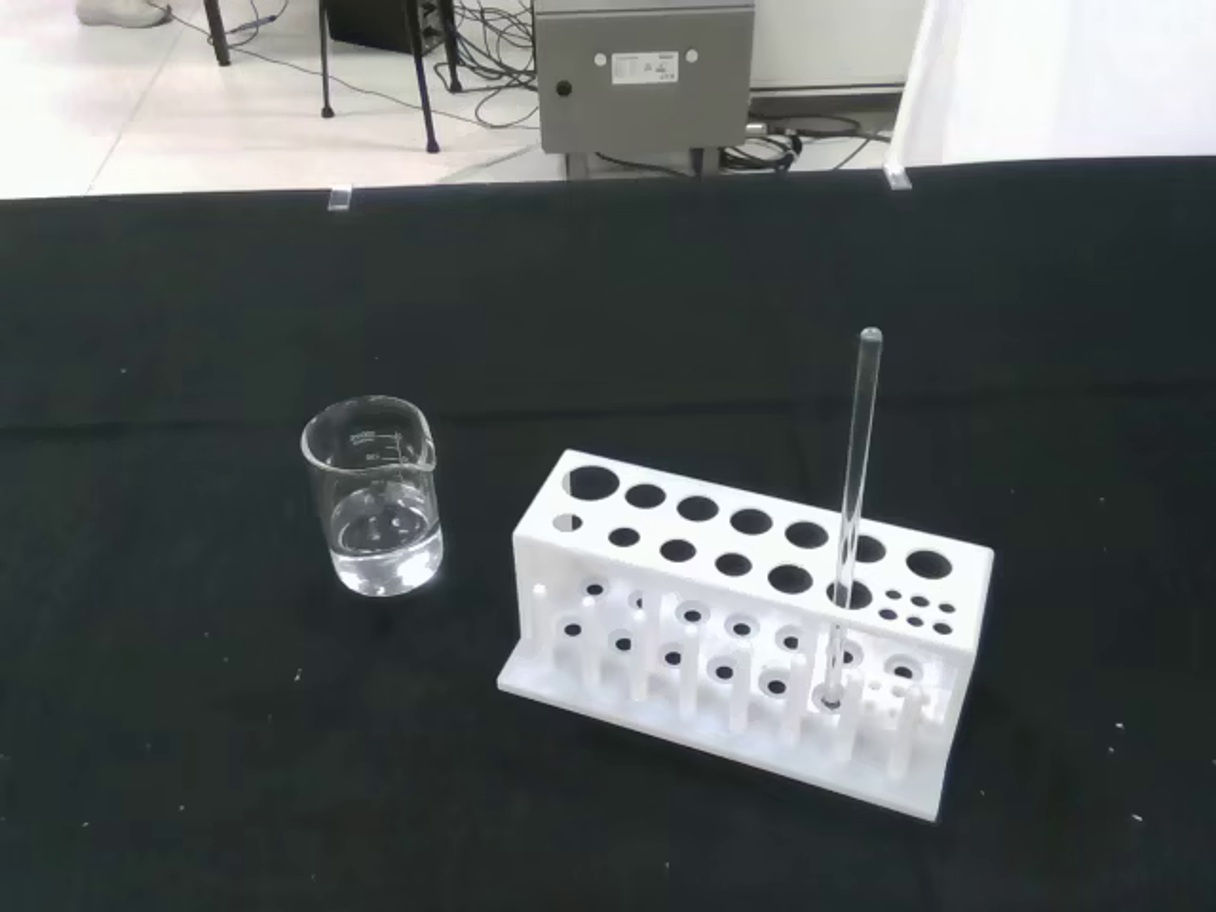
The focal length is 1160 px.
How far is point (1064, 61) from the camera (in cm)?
126.4
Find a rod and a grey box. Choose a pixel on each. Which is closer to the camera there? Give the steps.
Rod: pixel (871, 337), depth ≈ 42.9 cm
Grey box: pixel (610, 56), depth ≈ 243.5 cm
Comparison: 42.9 < 243.5
Closer: rod
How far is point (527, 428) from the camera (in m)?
0.79
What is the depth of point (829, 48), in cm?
284.8
